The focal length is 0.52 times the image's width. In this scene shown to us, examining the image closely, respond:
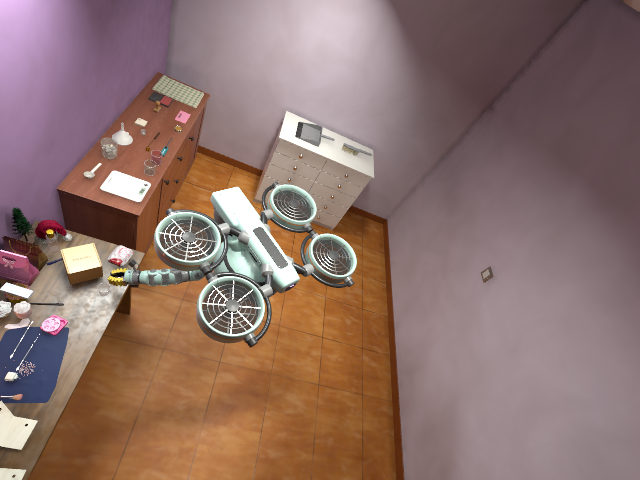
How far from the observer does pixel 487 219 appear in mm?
2499

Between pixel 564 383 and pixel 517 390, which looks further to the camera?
pixel 517 390

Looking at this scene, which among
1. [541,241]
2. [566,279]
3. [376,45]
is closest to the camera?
[566,279]

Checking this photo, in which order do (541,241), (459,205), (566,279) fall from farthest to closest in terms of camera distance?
(459,205) > (541,241) > (566,279)

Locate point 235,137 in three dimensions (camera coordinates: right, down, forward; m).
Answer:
(-0.825, -1.000, 3.355)

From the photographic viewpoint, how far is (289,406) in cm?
245.8

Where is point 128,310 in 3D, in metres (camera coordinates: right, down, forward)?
(-1.287, 0.474, 2.311)

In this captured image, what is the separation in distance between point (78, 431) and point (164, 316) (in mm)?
786

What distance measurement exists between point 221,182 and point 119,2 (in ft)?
5.752

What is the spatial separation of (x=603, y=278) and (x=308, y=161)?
2163 mm

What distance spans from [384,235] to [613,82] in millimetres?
2378

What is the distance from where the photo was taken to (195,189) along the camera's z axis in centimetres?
322.9

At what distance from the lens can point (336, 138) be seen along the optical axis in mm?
3163

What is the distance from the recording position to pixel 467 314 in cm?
237.4

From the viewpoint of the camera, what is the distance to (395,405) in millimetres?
2761

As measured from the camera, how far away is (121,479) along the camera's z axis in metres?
1.872

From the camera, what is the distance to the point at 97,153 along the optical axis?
2.052 metres

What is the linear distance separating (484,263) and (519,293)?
0.377m

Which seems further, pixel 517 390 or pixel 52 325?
pixel 517 390

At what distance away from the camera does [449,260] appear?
2745 mm

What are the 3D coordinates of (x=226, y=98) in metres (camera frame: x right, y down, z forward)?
(-0.831, -1.257, 3.054)

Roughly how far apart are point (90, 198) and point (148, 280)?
659mm

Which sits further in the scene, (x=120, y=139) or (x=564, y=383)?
(x=120, y=139)
